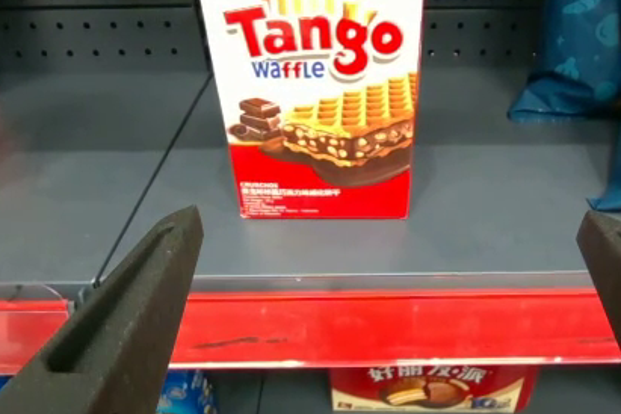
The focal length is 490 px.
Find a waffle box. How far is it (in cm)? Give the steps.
Position in the image: (316, 91)
Endpoints: (218, 93), (417, 93)
Size in pixels = 417 − 218 = 199 px
Physical size ≈ 10.6 cm
Depth = focal length × physical size / size in pixels = 490 × 10.6 / 199 = 26.1 cm
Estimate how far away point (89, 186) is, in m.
0.330
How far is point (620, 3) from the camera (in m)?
0.350
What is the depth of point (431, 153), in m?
0.365
